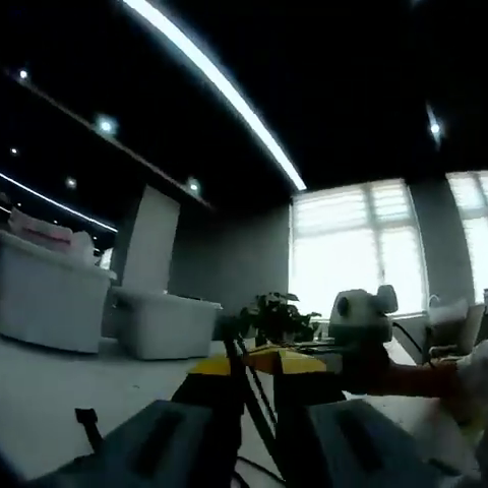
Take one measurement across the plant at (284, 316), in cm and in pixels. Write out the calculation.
Actual size ≈ 40.5 cm
Endpoints: (237, 319), (319, 315)
Size in pixels = √((319 - 237)² + (319 - 315)²) = 82 px
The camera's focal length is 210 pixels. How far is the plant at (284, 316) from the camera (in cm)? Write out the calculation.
Distance from the camera = focal length × actual size / size in pixels = 210 × 40.5 / 82 = 103.7 cm
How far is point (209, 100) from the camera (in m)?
1.85
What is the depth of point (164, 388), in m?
0.38
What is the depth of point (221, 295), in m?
3.17
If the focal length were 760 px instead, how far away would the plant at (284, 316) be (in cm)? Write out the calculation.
Distance from the camera = focal length × actual size / size in pixels = 760 × 40.5 / 82 = 375.4 cm
